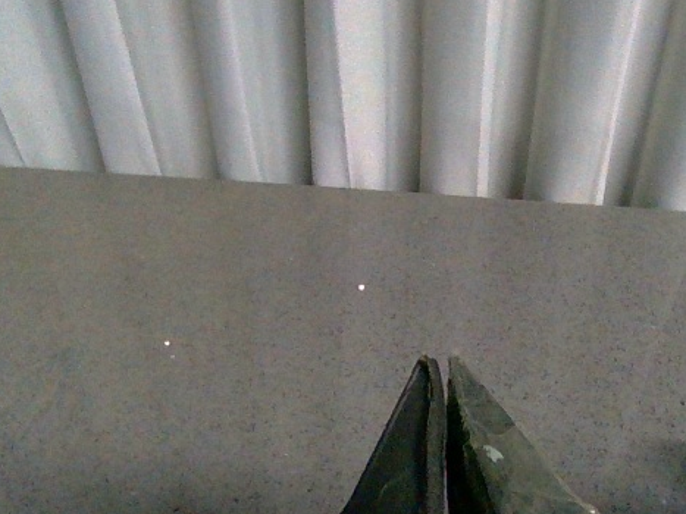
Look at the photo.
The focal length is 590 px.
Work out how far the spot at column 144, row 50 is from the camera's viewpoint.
27.2 inches

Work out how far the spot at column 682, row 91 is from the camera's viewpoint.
23.6 inches

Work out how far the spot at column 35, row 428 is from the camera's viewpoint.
16.5 inches

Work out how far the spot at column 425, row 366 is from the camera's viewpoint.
3.7 inches

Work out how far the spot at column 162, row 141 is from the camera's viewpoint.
29.9 inches

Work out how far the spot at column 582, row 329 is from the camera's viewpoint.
19.1 inches

